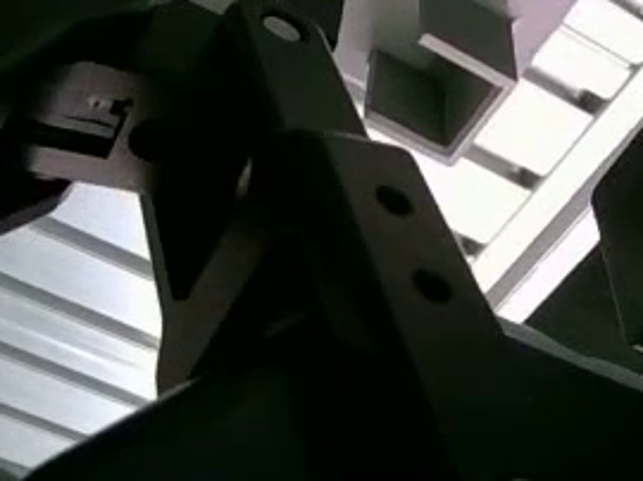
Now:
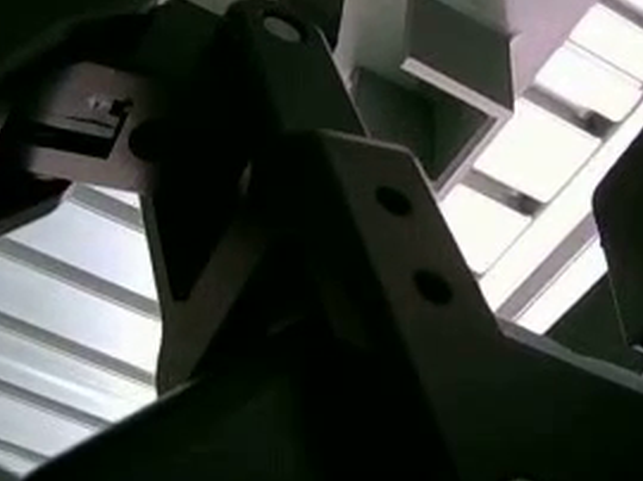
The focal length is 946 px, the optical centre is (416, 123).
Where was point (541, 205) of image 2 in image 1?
[539, 179]
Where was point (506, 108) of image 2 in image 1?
[510, 80]
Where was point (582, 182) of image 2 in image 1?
[576, 156]
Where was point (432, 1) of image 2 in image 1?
out of view
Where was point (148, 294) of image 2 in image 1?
hidden
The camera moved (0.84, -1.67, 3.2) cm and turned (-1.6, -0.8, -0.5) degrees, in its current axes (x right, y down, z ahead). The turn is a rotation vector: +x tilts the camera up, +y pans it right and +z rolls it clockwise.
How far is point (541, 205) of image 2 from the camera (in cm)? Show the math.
Same point in image 1: (539, 179)
Lens distortion: small
Without the rotation = (539, 179) rotated by (1.6, 0.8, 0.5) degrees = (552, 154)
Parallax in y = 154 - 205 = -51 px
Pixels from centre = 154 - 123 = 31 px
Depth = (focal length * move down - pixels from centre * move ahead) / parallax = (946 * (-1.67) - 31 * 3.2) / (-51) = (-1579.82 - 99.2) / (-51) = -1679.02 / (-51) = 32.9 cm
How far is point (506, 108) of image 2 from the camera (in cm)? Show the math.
Same point in image 1: (510, 80)
Lens distortion: small
Without the rotation = (510, 80) rotated by (1.6, 0.8, 0.5) degrees = (524, 54)
Parallax in y = 54 - 108 = -54 px
Pixels from centre = 54 - 123 = -69 px
Depth = (focal length * move down - pixels from centre * move ahead) / parallax = (946 * (-1.67) - (-69) * 3.2) / (-54) = (-1579.82 - (-220.8)) / (-54) = -1359.02 / (-54) = 25.2 cm
